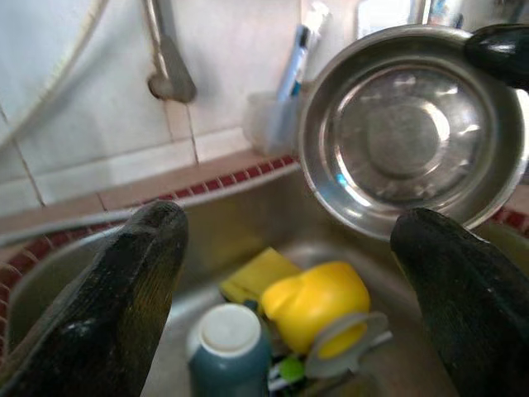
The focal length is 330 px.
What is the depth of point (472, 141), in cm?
20.7
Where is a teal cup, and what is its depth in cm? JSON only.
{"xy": [228, 347], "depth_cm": 27.8}
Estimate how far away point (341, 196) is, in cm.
25.2
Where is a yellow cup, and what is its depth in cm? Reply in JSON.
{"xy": [306, 302], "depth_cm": 31.4}
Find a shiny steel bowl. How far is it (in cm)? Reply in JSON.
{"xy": [407, 128], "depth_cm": 22.3}
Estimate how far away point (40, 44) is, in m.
0.317
